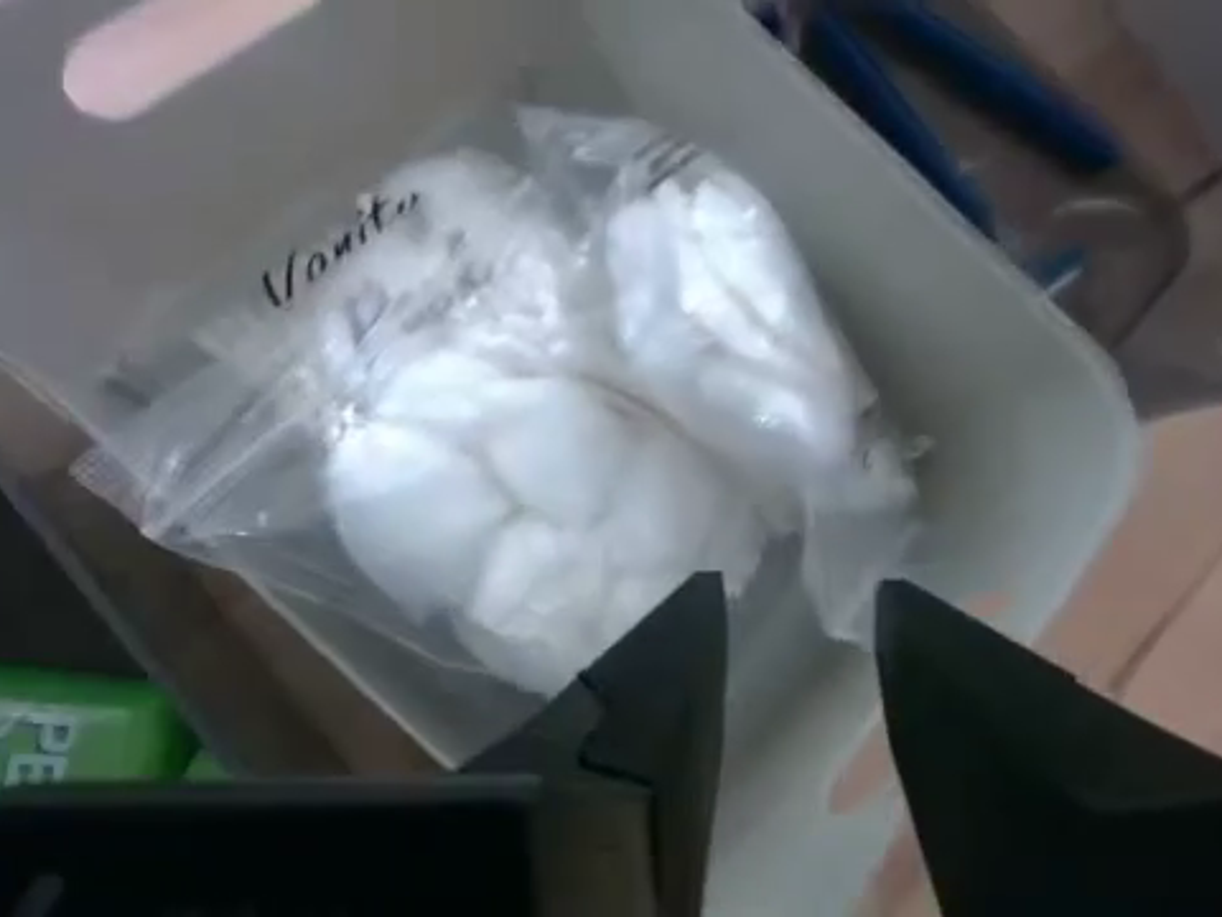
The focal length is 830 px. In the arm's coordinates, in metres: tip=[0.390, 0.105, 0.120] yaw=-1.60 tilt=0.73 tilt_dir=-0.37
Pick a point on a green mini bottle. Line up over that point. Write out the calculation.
Green mini bottle: pixel (21, 727)
Going straight down, the gripper lands at: (649, 674)
Gap right in the image ~ -0.120 m
Gap up in the image ~ -0.014 m
Image right, in the arm's axes = (cos(yaw), sin(yaw)) = (cos(-1.60), sin(-1.60)) = (-0.029, -1.000)
Image up, in the arm's axes = (-sin(yaw), cos(yaw)) = (1.000, -0.029)
Move = gap right * image right + gap up * image up = -0.120 * (-0.029, -1.000) + (-0.014) * (1.000, -0.029) = (-0.011, 0.120) m
Goal = tip + move = (0.390, 0.105) + (-0.011, 0.120) = (0.379, 0.225) m
Length of the move = sqrt((-0.011)**2 + 0.120**2) = 0.121 m
Lined up already (within 0.02 m)? 0.121 >= 0.02, so no
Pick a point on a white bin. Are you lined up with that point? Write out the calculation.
White bin: pixel (1024, 383)
Going straight down, the gripper lands at: (649, 674)
Gap right in the image ~ 0.061 m
Gap up in the image ~ 0.053 m
Image right, in the arm's axes = (cos(yaw), sin(yaw)) = (cos(-1.60), sin(-1.60)) = (-0.029, -1.000)
Image up, in the arm's axes = (-sin(yaw), cos(yaw)) = (1.000, -0.029)
Move = gap right * image right + gap up * image up = 0.061 * (-0.029, -1.000) + 0.053 * (1.000, -0.029) = (0.051, -0.063) m
Goal = tip + move = (0.390, 0.105) + (0.051, -0.063) = (0.441, 0.042) m
Length of the move = sqrt(0.051**2 + (-0.063)**2) = 0.081 m
Lined up (within 0.02 m)? 0.081 >= 0.02, so no
